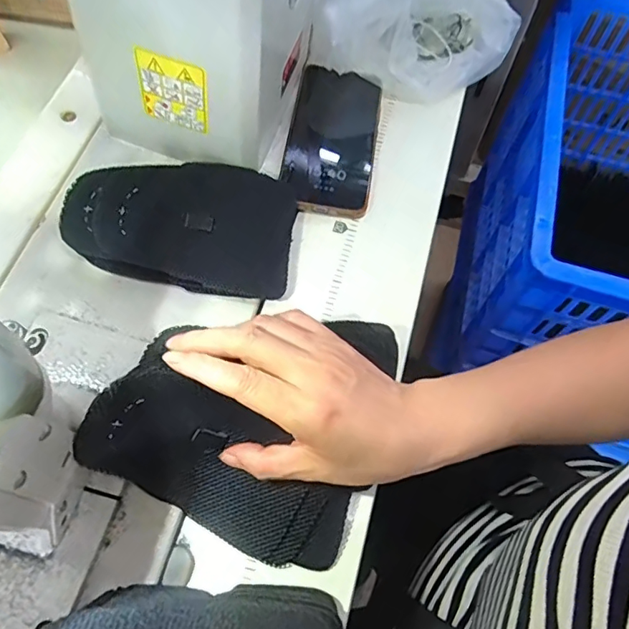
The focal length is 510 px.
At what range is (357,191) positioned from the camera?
0.425 metres

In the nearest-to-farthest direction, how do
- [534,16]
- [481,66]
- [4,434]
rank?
[4,434] < [481,66] < [534,16]

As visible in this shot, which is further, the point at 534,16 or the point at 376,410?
the point at 534,16

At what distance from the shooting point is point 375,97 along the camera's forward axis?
476mm

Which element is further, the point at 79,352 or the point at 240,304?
the point at 240,304

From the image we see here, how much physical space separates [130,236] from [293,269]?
0.122 m

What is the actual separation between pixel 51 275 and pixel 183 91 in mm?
162

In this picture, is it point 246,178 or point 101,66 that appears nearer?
point 101,66

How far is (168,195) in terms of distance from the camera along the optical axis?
0.382 m

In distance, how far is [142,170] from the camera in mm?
386

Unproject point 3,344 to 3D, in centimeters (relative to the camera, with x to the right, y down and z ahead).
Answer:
(-11.6, 1.1, 18.9)

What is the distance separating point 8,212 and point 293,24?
0.272 m

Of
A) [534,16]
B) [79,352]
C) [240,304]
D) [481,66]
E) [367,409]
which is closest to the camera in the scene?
[367,409]

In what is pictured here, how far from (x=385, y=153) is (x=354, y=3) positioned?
131mm

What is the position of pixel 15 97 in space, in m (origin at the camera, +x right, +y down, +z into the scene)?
(-0.264, -0.192, 0.449)

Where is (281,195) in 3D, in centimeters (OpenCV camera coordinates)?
(-2.6, -9.5, 40.9)

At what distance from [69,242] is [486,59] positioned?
15.53 inches

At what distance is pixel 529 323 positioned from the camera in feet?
1.858

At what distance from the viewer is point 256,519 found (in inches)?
12.42

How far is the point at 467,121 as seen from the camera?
1.125m

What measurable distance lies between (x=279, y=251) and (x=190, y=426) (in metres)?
0.151

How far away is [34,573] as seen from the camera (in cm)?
28.9

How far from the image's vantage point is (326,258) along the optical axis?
1.329 ft
